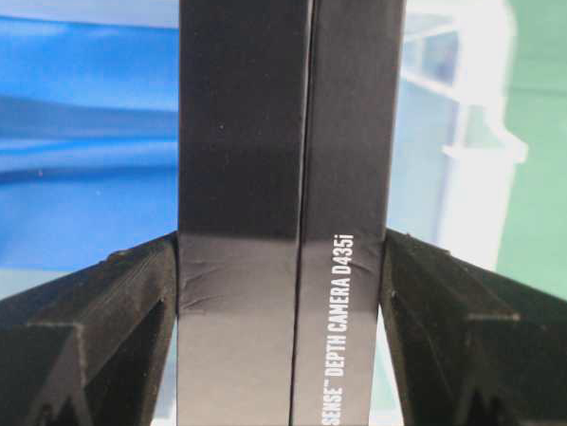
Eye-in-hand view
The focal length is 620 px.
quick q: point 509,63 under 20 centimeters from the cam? No
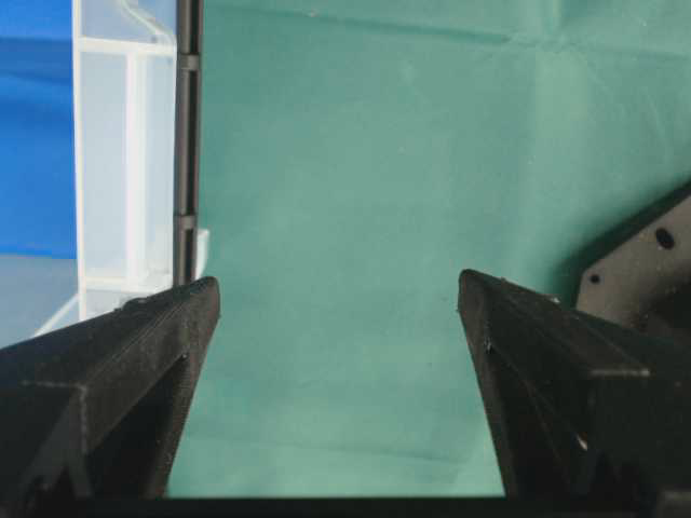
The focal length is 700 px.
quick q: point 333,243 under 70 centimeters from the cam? Yes
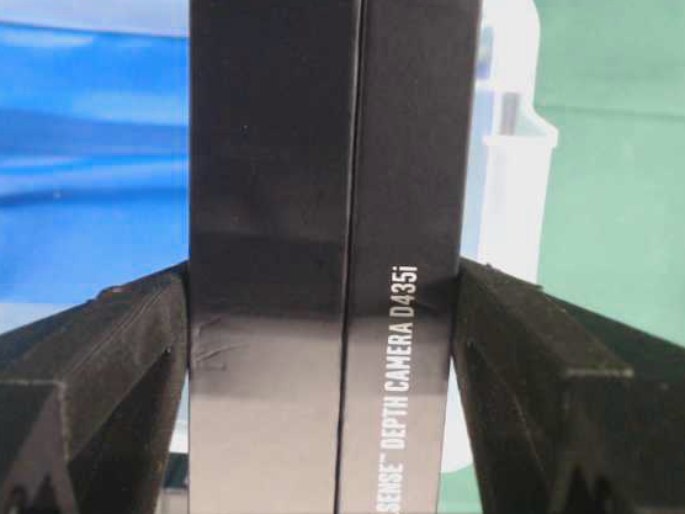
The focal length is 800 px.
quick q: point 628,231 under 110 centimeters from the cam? Yes
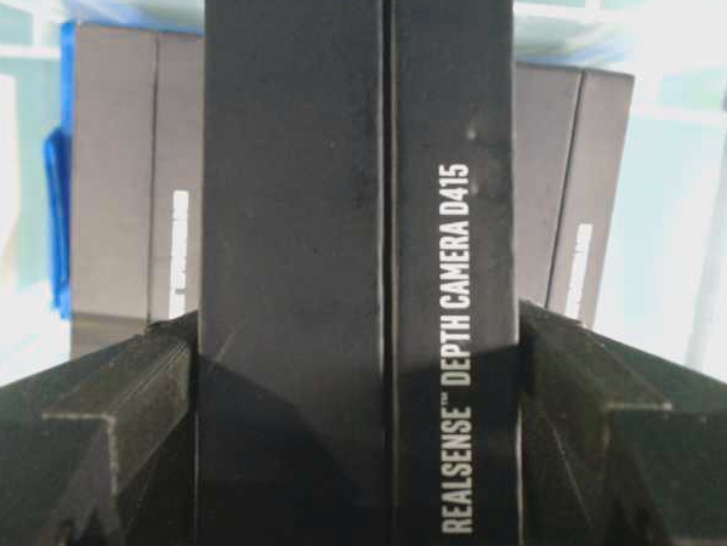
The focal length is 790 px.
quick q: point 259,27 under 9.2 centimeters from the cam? No
